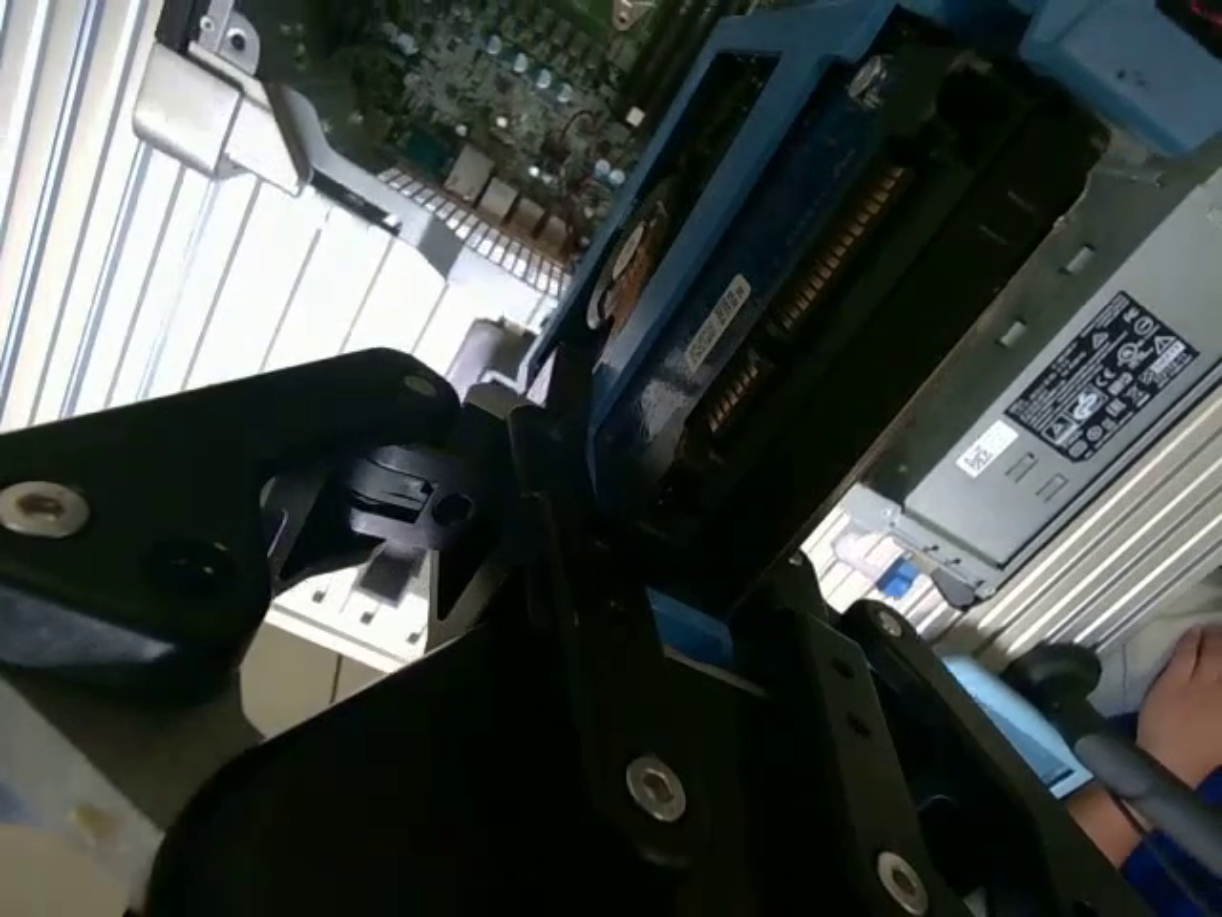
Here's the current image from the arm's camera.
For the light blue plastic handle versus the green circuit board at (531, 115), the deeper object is the light blue plastic handle.
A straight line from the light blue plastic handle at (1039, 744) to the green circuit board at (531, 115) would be 60.8 centimetres long.
